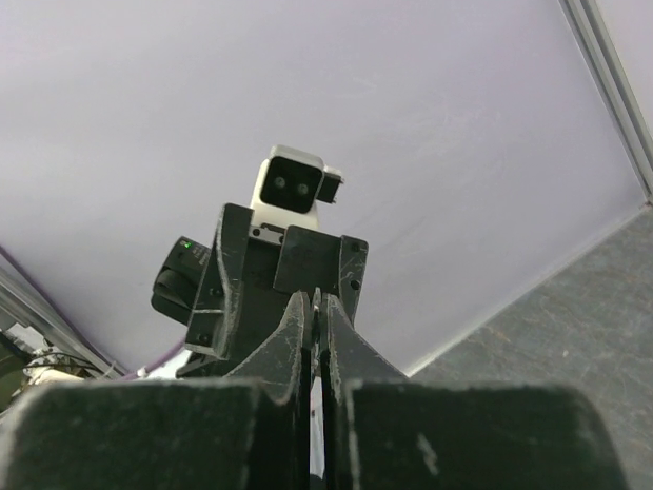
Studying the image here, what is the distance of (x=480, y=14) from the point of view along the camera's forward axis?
0.637 metres

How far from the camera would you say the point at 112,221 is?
2.266 feet

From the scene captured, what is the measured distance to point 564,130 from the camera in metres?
0.718

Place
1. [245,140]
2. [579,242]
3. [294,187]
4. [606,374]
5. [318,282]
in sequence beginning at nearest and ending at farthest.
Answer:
[318,282], [294,187], [606,374], [245,140], [579,242]

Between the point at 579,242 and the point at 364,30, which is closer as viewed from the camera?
the point at 364,30

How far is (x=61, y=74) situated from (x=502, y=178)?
73.6 centimetres

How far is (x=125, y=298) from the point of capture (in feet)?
2.435

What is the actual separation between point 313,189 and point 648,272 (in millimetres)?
588

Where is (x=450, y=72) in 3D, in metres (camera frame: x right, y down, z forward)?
(0.200, -0.279, 0.664)

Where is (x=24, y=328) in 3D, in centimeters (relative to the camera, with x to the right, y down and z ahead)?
(-52.6, 14.5, 70.7)

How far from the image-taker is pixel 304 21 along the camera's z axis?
2.019 feet

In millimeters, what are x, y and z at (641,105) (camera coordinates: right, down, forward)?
(523, -231, 679)

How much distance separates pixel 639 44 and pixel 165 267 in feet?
2.380

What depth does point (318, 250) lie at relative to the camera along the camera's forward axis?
0.978ft

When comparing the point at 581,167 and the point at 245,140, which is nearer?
the point at 245,140

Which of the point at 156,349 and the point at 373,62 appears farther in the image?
the point at 156,349

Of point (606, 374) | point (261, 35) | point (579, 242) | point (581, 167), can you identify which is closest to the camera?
point (606, 374)

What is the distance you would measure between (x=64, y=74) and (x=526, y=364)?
2.707 feet

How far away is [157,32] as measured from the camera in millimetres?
600

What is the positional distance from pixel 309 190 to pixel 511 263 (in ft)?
2.041

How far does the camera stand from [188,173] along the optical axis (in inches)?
26.62

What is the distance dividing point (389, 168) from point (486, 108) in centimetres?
18.9

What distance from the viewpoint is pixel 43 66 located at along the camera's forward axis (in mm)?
601
